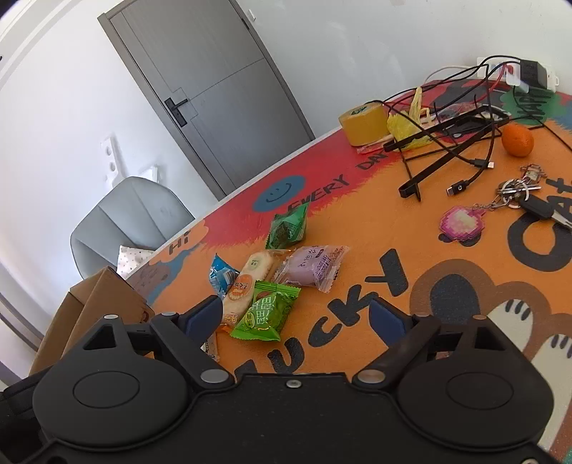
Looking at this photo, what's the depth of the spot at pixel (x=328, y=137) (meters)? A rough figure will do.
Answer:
0.51 m.
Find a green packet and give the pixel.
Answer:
(x=266, y=314)
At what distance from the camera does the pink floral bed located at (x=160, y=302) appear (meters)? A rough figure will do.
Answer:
Not in the image.
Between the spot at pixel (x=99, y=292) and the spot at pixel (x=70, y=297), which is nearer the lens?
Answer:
The spot at pixel (x=99, y=292).
